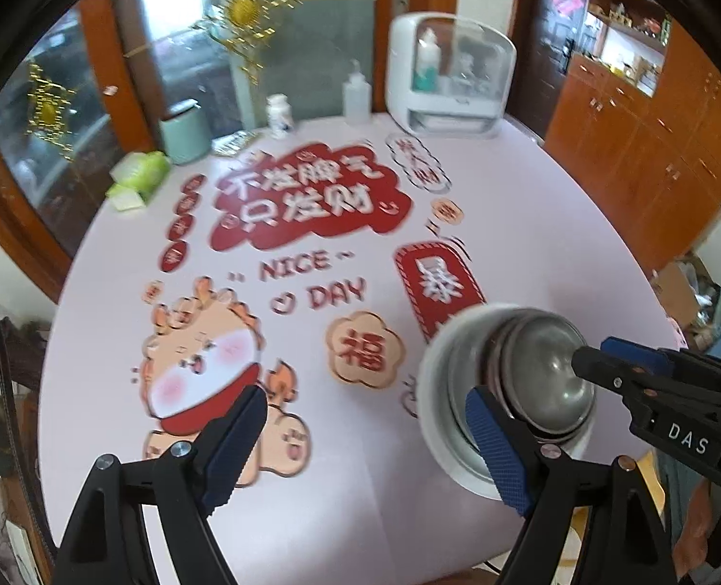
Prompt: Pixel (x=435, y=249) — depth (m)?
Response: 0.405m.

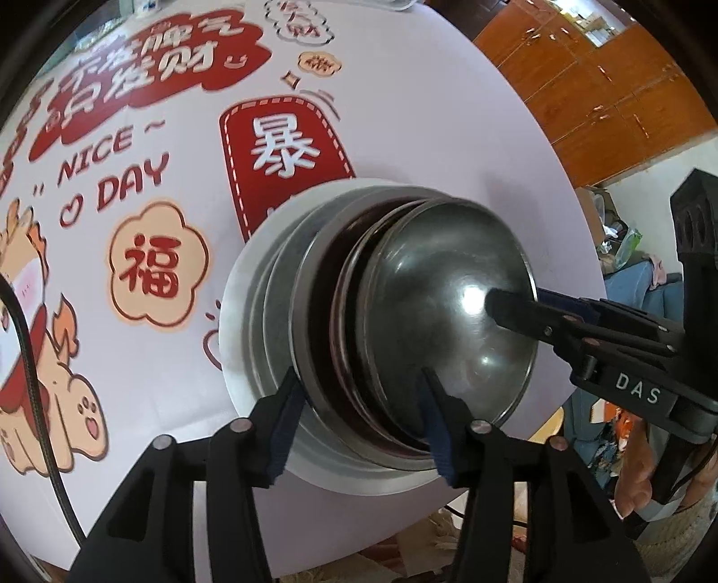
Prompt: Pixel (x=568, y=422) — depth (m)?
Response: 1.052m.

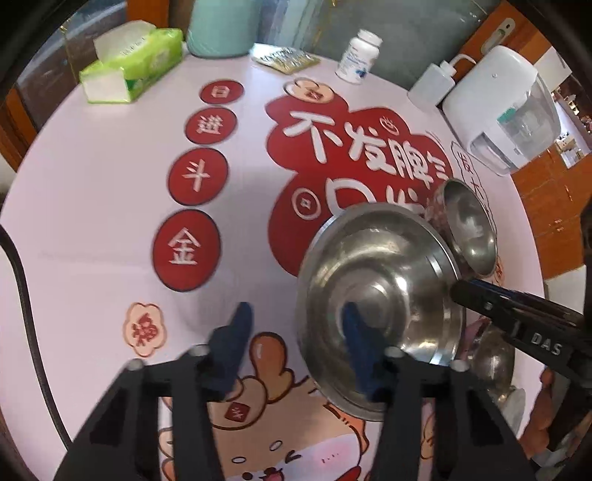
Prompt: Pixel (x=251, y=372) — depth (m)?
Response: 0.143m.

